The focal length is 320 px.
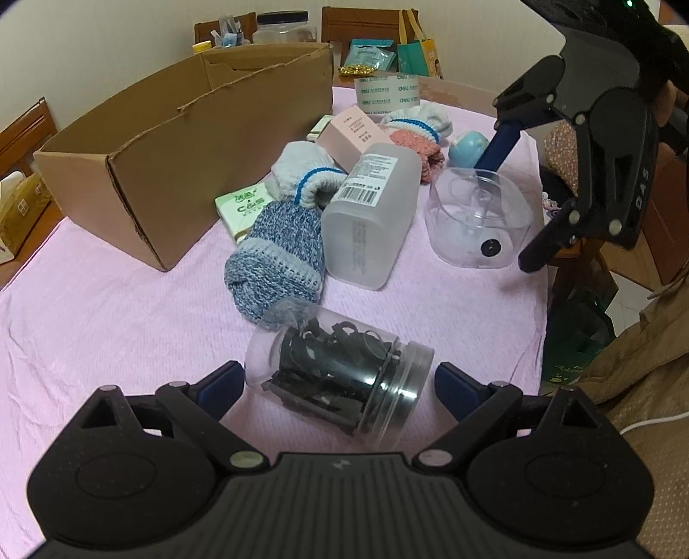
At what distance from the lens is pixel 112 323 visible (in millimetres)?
188

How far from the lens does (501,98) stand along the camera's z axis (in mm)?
181

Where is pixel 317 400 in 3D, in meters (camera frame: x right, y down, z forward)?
(-0.009, 0.042, 0.118)

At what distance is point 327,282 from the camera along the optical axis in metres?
0.21

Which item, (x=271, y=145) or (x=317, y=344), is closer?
(x=317, y=344)

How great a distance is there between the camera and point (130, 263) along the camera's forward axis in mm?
224

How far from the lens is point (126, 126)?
290 mm

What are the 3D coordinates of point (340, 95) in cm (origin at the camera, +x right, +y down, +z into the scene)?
(0.1, -29.5, 42.1)

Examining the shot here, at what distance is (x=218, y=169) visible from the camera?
8.76 inches

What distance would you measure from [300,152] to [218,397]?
0.18 metres

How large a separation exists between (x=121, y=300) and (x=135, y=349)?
50mm

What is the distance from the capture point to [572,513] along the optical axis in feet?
0.12

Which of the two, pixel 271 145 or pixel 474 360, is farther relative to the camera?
pixel 271 145

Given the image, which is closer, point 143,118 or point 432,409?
point 432,409

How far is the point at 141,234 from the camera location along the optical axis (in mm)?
182

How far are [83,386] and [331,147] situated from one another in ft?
0.83

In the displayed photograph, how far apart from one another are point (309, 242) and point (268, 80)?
15.7 cm

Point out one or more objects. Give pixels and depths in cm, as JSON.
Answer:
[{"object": "frosted bottle", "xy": [370, 219], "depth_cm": 15.8}, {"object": "pink carton", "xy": [353, 138], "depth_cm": 22.1}, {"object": "cardboard box", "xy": [181, 151], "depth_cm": 18.0}]
